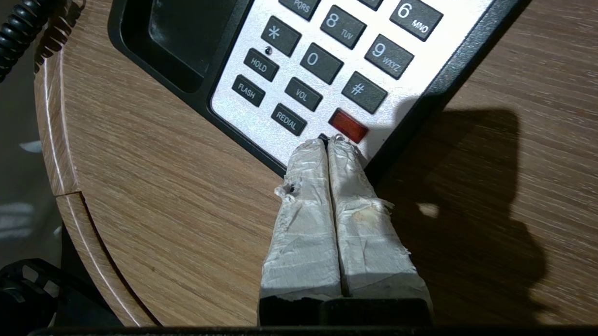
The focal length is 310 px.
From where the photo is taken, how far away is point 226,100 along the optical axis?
135 millimetres

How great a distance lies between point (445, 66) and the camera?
10.3 centimetres

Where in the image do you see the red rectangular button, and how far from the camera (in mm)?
(348, 126), 119 mm

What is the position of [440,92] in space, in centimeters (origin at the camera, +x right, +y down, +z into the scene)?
(4.8, -2.6, 10.6)

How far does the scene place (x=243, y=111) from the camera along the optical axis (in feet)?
0.439

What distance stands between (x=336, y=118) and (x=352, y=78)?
16mm

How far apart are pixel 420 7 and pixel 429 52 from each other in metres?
0.015

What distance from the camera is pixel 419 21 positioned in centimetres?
10.3

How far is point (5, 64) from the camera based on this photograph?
191 mm

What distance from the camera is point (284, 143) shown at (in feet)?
0.428

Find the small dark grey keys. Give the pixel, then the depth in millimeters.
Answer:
(321, 66), 118 millimeters

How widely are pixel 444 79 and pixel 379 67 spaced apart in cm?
2.2

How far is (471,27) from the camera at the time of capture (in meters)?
0.098

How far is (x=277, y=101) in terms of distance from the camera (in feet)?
0.418

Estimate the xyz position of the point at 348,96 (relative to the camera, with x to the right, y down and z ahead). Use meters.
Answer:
(0.018, -0.027, 0.117)

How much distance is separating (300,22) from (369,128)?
0.047m
